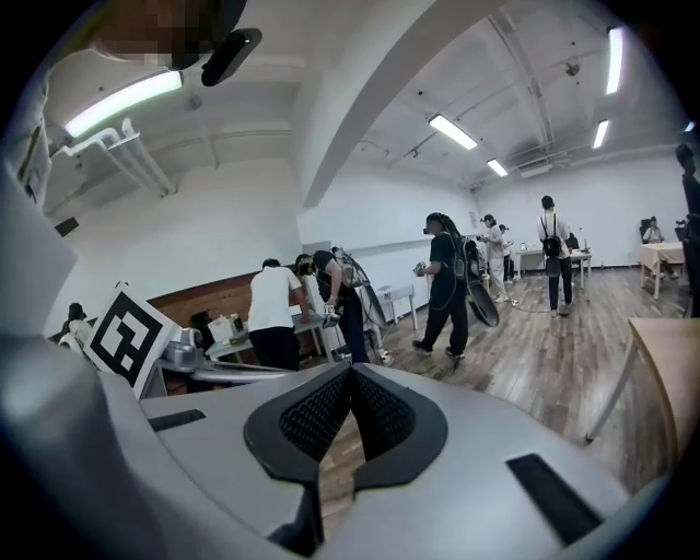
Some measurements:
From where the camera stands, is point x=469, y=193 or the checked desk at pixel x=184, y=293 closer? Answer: I can't see the checked desk here.
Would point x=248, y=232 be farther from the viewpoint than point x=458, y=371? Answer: yes
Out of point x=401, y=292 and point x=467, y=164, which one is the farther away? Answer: point x=467, y=164
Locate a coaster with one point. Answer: I can't find the coaster in this picture.
